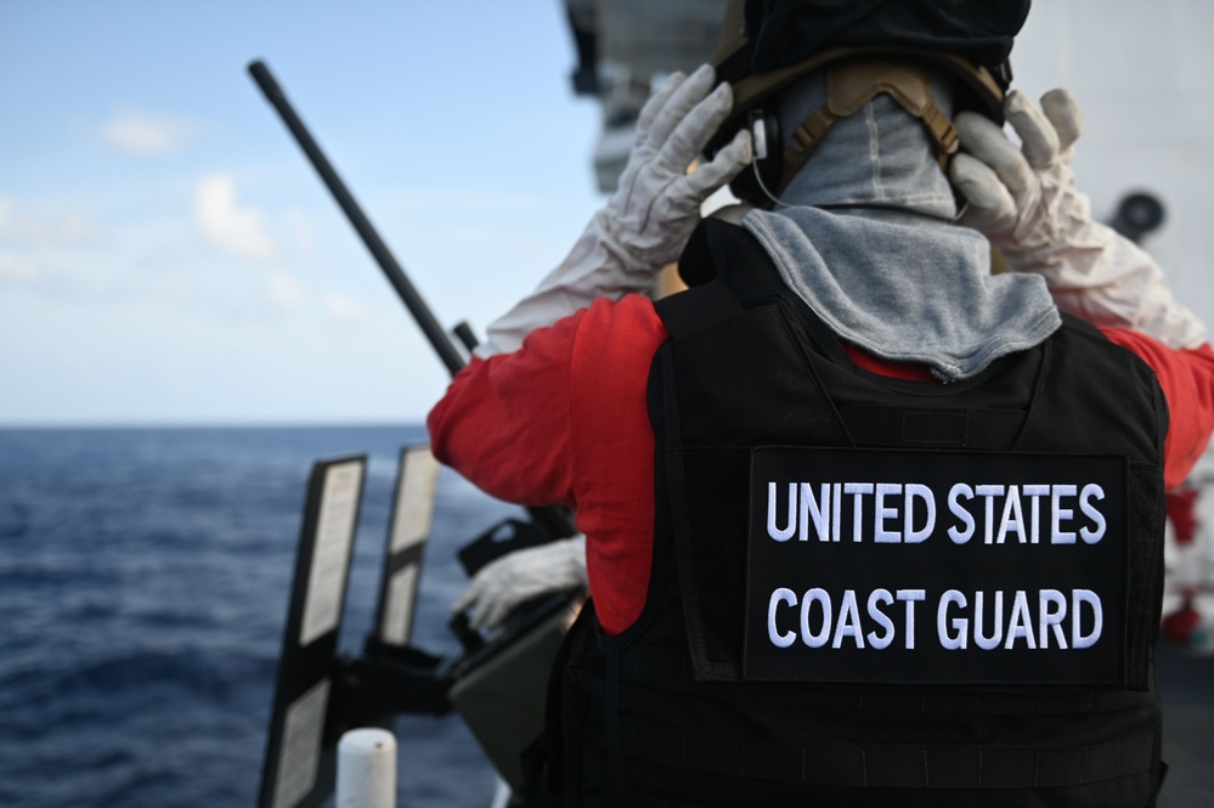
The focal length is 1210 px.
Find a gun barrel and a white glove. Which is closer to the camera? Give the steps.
Gun barrel: pixel (384, 260), depth ~ 163.4 cm
White glove: pixel (638, 208), depth ~ 110.1 cm
Comparison: 110.1 < 163.4
Closer: white glove
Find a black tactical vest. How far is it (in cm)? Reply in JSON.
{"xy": [877, 576], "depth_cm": 86.4}
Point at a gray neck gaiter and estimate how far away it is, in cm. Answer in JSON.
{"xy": [893, 247], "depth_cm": 92.3}
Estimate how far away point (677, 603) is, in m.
0.880
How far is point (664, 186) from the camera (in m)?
1.083
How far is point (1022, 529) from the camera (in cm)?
87.5
